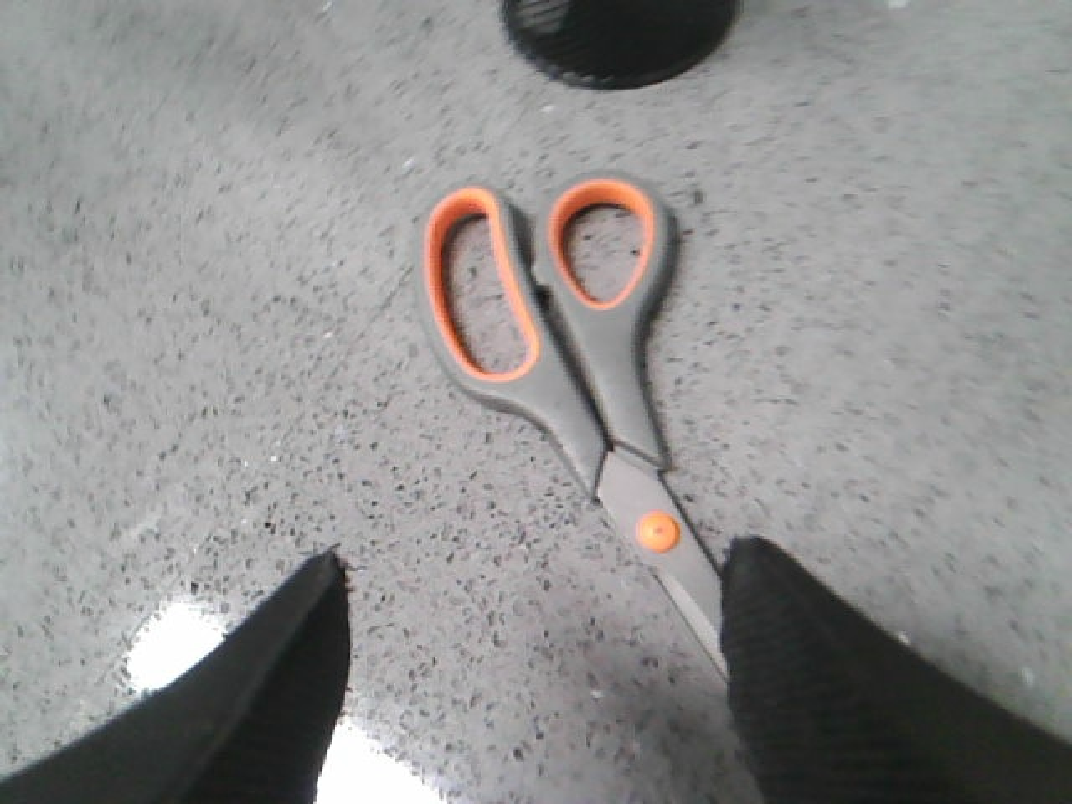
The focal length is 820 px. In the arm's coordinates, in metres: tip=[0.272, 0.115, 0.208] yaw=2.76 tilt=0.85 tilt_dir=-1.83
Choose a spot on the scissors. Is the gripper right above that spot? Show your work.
Scissors: pixel (575, 386)
Where the gripper would land: (604, 692)
Gap right in the picture ≈ 0.000 m
Gap up in the picture ≈ 0.076 m
Picture right, in the arm's axes = (cos(yaw), sin(yaw)) = (cos(2.76), sin(2.76)) = (-0.928, 0.372)
Picture up, in the arm's axes = (-sin(yaw), cos(yaw)) = (-0.372, -0.928)
Move = gap right * picture right + gap up * picture up = 0.000 * (-0.928, 0.372) + 0.076 * (-0.372, -0.928) = (-0.028, -0.071) m
Target = tip + move = (0.272, 0.115) + (-0.028, -0.071) = (0.244, 0.044) m
Distance to move = sqrt((-0.028)^2 + (-0.071)^2) = 0.076 m
Lined up (within 0.02 m)? 0.076 >= 0.02, so no
